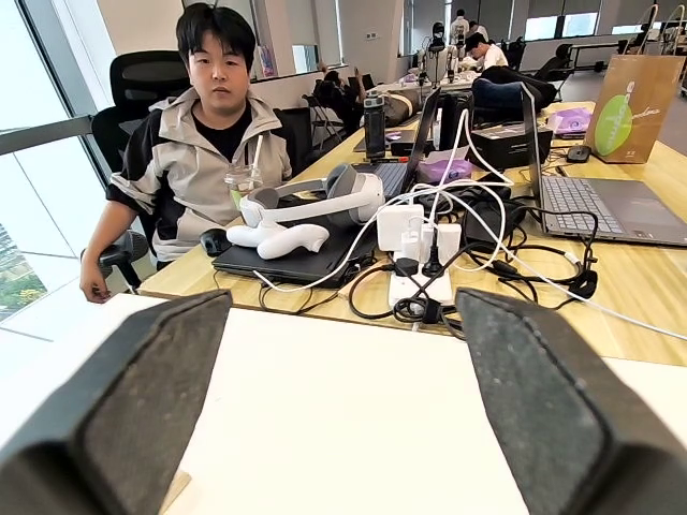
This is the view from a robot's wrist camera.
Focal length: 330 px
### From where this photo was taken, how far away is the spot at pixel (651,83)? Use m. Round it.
It's about 0.80 meters away.

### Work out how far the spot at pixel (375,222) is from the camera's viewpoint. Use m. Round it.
I'd estimate 0.64 meters.

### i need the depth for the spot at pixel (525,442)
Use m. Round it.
0.07 meters, roughly.

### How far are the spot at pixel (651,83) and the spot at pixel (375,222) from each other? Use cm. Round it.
Approximately 82 centimeters.

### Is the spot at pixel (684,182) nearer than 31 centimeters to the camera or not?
no

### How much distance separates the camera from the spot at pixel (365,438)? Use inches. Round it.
Its depth is about 12 inches.

